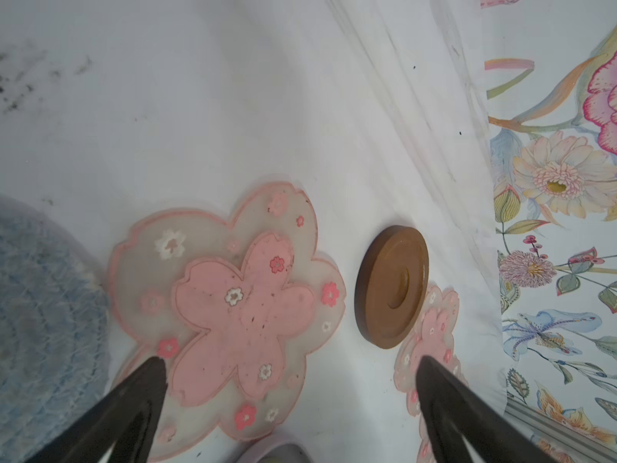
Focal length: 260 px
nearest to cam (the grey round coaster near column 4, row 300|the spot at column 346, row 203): the grey round coaster near column 4, row 300
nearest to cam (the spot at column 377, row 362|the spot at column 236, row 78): the spot at column 236, row 78
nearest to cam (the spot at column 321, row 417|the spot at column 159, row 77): the spot at column 159, row 77
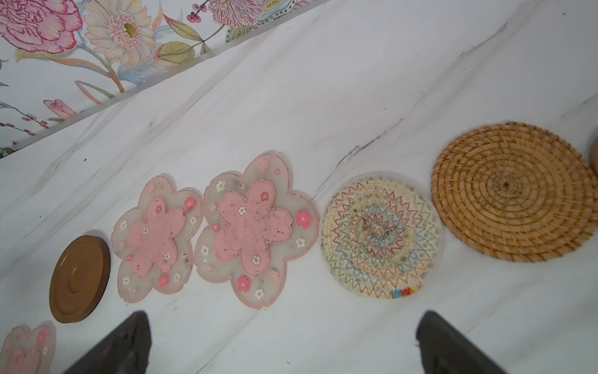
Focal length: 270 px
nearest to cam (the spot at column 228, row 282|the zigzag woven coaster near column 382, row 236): the zigzag woven coaster near column 382, row 236
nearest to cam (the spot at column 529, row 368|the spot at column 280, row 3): the spot at column 529, row 368
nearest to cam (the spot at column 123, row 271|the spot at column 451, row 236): the spot at column 451, row 236
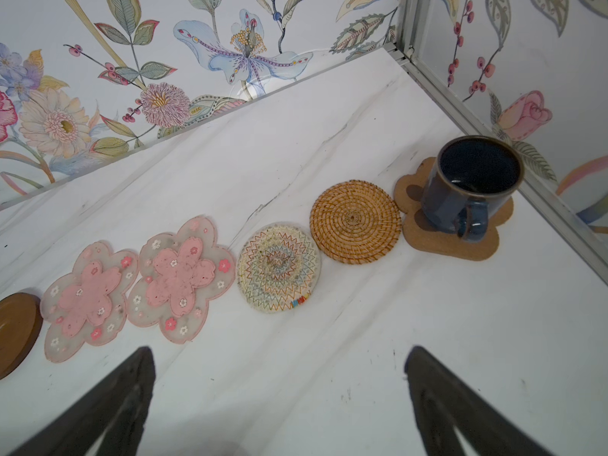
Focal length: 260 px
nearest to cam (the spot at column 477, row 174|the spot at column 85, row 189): the spot at column 477, row 174
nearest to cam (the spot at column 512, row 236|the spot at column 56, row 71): the spot at column 512, row 236
